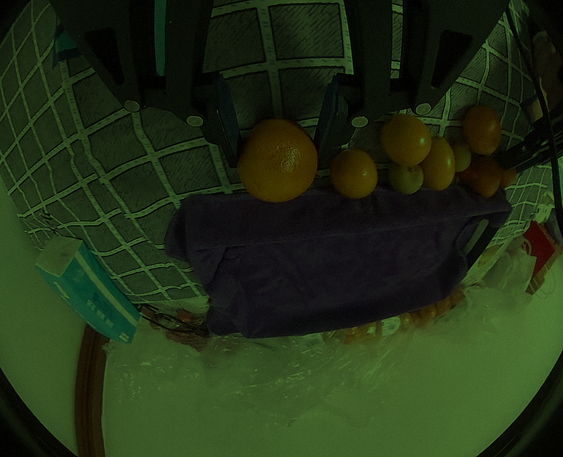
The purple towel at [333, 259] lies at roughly 8in from the camera.
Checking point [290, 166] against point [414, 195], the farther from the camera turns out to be point [414, 195].
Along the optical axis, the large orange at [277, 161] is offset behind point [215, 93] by 1in.
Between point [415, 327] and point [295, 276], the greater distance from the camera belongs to point [415, 327].
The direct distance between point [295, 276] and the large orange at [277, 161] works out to 6in.
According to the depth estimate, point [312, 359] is 11in from the camera.
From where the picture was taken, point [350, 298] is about 11in away.
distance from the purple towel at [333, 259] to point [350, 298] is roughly 4in
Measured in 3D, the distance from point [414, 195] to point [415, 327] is 16in.
